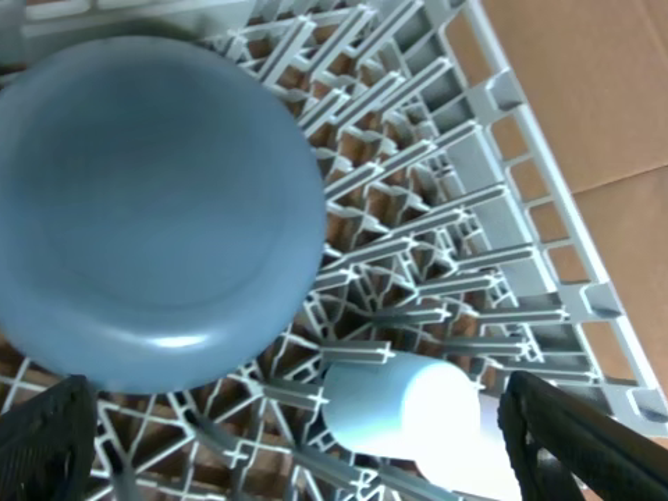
Which way along the image's horizontal axis does the small blue cup at 412,409 need to go to meet the dark blue plate at 134,209? Reply with left or right.
left
Considering only the image's vertical axis, to reach the dark blue plate at 134,209, which way does the small blue cup at 412,409 need to move?
up
Does pushing the gripper 0.2 m ahead make its fingertips overshoot the dark blue plate at 134,209?
yes
